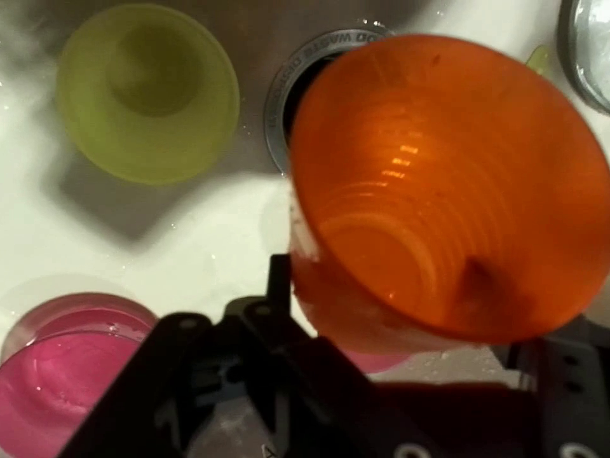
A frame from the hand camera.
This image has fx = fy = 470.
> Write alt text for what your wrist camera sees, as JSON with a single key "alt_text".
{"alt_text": "A black robot gripper holds an orange cup over a white, wet sink, with a yellow-green cup and pink dishware nearby."}
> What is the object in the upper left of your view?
A yellow-green cup
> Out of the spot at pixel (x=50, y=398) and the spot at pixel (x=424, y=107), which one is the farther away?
The spot at pixel (x=50, y=398).
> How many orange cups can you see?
One
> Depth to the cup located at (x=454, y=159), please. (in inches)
5.4 inches.
